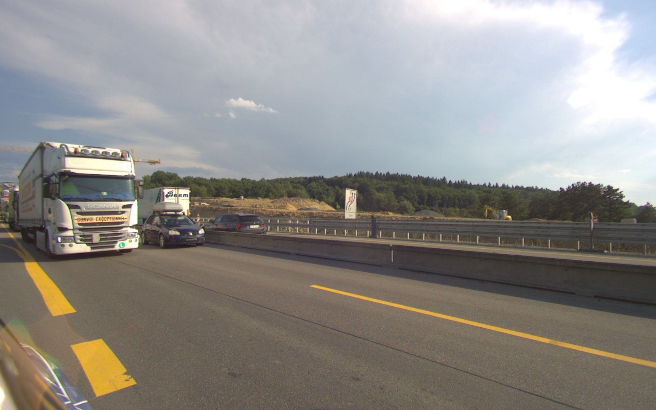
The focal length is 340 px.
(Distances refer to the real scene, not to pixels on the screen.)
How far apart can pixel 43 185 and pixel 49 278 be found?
7.01 metres

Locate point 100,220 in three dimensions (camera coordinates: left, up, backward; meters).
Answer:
(7.49, -0.54, -11.48)

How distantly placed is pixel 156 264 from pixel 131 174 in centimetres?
424

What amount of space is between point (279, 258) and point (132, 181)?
637cm

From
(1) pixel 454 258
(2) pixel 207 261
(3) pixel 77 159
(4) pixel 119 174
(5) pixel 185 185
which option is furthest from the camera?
(5) pixel 185 185

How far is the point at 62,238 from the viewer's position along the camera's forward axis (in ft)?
35.6

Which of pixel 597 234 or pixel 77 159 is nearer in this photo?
pixel 77 159

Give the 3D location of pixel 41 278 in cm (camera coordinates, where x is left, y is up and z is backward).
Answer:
(647, -167, -784)

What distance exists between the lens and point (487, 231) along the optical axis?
16105mm

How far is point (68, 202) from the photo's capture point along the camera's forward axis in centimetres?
1096

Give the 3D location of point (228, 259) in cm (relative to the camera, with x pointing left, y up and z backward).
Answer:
(295, -170, -1067)

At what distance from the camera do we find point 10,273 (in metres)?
8.58

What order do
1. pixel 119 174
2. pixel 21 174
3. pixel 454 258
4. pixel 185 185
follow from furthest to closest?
pixel 185 185, pixel 21 174, pixel 119 174, pixel 454 258

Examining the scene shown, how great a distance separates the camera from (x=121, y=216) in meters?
11.9

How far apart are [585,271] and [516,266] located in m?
1.09

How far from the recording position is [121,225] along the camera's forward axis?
1193cm

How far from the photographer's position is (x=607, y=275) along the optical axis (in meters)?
5.71

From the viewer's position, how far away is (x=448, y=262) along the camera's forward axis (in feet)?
25.1

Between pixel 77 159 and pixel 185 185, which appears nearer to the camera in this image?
pixel 77 159

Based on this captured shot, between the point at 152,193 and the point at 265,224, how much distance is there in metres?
24.0

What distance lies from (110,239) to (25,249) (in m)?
6.71

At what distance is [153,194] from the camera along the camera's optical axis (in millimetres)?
33901
